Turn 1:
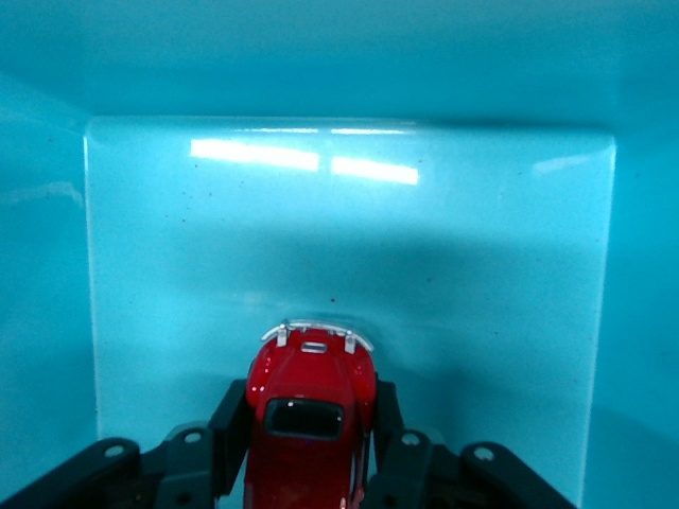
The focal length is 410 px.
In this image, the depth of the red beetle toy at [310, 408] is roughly 0.121m.
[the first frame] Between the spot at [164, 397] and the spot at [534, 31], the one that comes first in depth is the spot at [534, 31].
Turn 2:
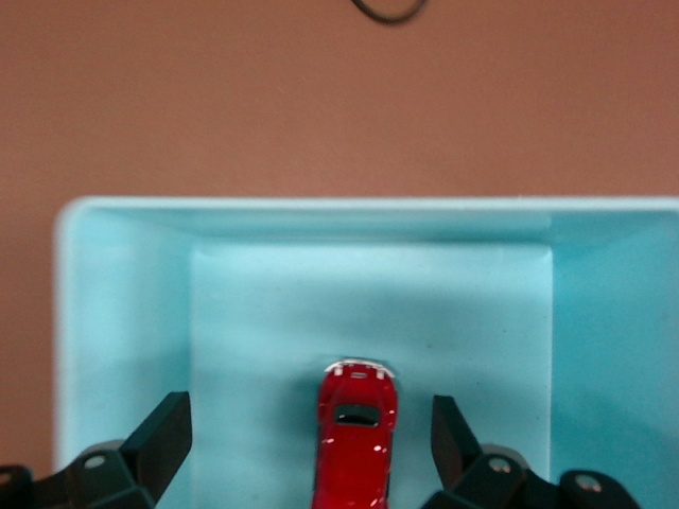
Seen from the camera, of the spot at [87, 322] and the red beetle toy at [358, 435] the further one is the red beetle toy at [358, 435].
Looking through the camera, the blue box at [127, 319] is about 0.190m away.
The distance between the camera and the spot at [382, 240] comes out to 0.247m.
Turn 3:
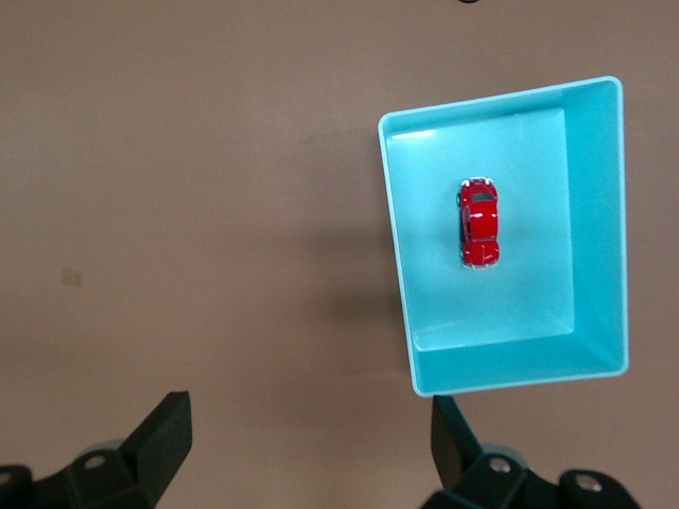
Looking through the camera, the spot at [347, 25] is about 0.494m away.
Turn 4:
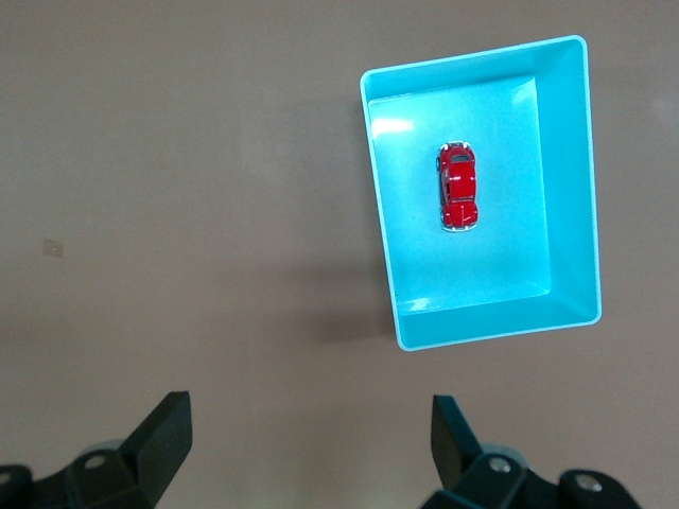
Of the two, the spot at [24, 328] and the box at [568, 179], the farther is the spot at [24, 328].
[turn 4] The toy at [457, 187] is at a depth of 0.515m.
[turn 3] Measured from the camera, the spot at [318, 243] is 0.547m away.
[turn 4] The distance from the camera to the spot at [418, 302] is 0.577m.
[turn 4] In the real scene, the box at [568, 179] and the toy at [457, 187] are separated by 0.131m, point to point.
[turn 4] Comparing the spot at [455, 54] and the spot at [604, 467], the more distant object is the spot at [604, 467].
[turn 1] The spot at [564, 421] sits 0.177m from the camera.
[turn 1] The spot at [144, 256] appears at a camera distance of 0.174m.
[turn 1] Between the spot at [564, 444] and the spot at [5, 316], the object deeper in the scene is the spot at [564, 444].
